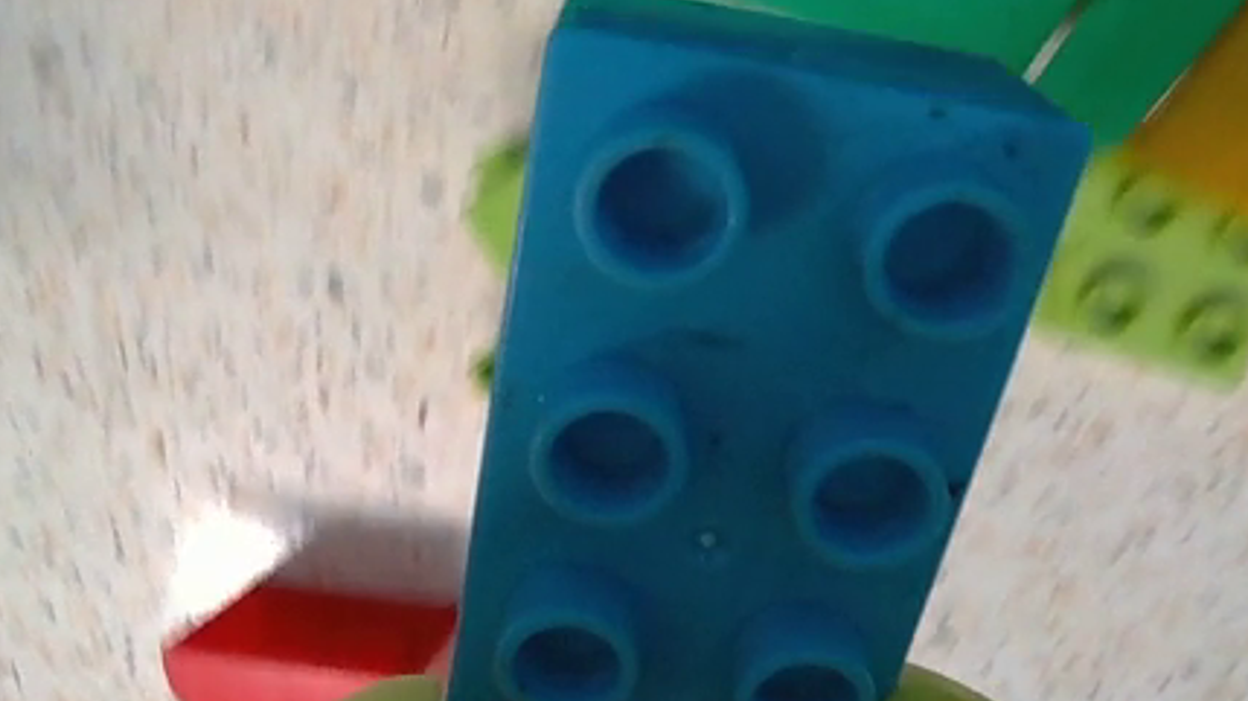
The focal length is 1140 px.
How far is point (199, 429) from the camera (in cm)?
22.6
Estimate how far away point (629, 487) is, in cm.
7.5
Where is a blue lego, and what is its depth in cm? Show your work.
Position in the image: (786, 234)
Endpoints: (489, 420), (958, 508)
Size in pixels = √((958 − 489)² + (508 − 420)²) = 477 px
Physical size ≈ 3.1 cm
Depth = focal length × physical size / size in pixels = 1140 × 3.1 / 477 = 7.4 cm
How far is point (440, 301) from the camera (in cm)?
21.2
